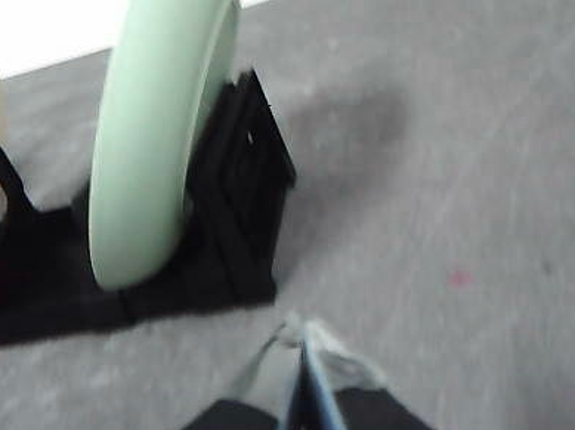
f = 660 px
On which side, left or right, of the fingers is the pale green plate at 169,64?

left

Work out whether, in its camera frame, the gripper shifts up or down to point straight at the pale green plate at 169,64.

up

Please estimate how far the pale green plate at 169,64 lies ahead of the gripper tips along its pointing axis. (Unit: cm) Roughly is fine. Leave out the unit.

14

